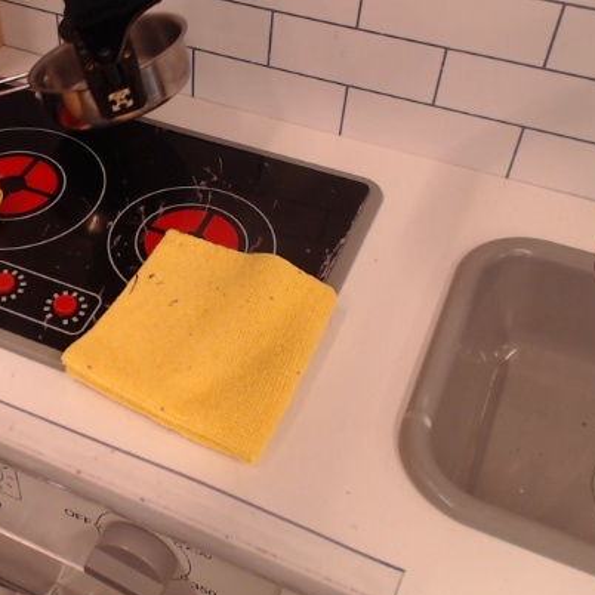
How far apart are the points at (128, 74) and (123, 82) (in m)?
0.03
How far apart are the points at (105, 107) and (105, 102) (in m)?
0.006
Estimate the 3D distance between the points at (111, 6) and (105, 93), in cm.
5.4
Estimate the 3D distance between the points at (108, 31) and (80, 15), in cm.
1.8
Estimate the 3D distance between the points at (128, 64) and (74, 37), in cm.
3.6
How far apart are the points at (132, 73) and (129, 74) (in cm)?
0.2
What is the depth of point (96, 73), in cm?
46.1
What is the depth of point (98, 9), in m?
0.44
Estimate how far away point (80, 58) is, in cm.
45.4
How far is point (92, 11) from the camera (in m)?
0.44
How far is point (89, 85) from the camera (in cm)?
46.6
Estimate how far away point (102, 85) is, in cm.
47.9
